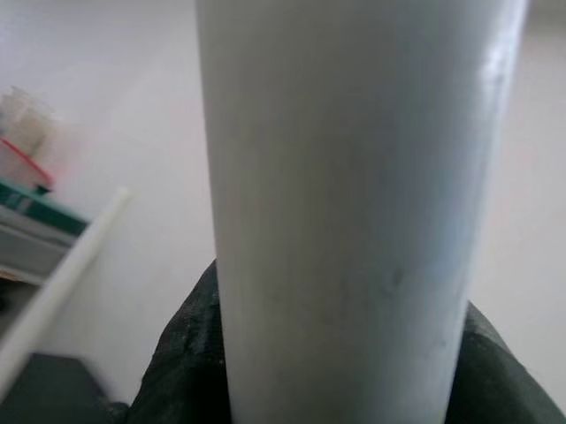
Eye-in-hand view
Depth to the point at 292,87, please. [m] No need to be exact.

Approximately 0.05 m.

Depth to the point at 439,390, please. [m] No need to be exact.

Approximately 0.06 m.

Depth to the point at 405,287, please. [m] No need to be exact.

Approximately 0.06 m.

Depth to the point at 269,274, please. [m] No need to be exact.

Approximately 0.06 m.

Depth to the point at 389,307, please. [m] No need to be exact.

Approximately 0.06 m.

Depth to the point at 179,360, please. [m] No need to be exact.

Approximately 0.06 m.

